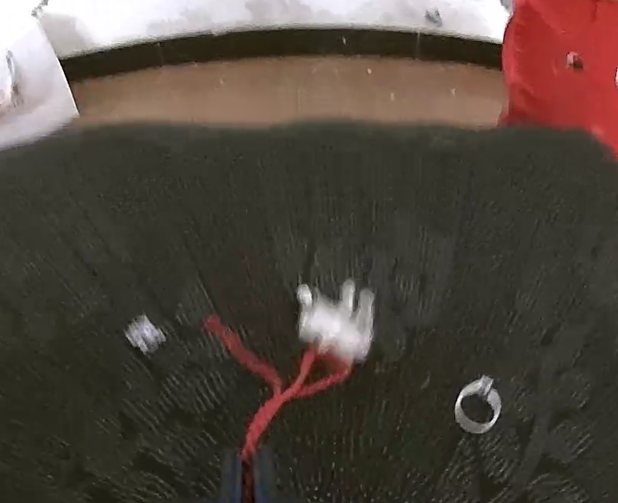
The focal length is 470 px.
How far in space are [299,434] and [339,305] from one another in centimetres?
6.4

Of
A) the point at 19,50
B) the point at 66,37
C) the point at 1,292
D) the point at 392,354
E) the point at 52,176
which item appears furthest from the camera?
the point at 66,37

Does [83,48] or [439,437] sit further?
[83,48]

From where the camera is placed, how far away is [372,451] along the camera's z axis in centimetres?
16.8

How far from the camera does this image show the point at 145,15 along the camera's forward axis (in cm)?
127.6

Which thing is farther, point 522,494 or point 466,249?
point 466,249

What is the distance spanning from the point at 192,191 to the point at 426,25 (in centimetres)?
133.8

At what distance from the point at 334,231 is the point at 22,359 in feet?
0.558

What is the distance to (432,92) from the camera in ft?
4.201

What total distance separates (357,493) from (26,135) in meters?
1.330

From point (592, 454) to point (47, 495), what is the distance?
23.3 cm

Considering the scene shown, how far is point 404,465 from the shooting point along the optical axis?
0.164 metres

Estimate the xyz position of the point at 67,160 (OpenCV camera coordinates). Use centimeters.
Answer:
(-16.7, -7.2, 30.2)

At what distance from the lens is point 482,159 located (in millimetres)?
298

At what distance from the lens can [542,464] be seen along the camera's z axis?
163 millimetres

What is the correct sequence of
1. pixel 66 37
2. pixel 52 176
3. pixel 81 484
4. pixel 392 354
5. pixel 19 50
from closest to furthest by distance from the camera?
1. pixel 81 484
2. pixel 392 354
3. pixel 52 176
4. pixel 19 50
5. pixel 66 37

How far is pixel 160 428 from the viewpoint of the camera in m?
0.172

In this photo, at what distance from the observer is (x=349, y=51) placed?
139.7 cm

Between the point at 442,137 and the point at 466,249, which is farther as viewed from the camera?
the point at 442,137

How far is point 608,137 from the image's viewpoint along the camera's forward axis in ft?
1.540

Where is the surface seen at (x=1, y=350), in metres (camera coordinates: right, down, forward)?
(-0.152, 0.044, 0.196)

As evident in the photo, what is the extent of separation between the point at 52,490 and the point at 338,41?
4.744ft

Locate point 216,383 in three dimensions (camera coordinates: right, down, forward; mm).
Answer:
(-38, 54, 187)
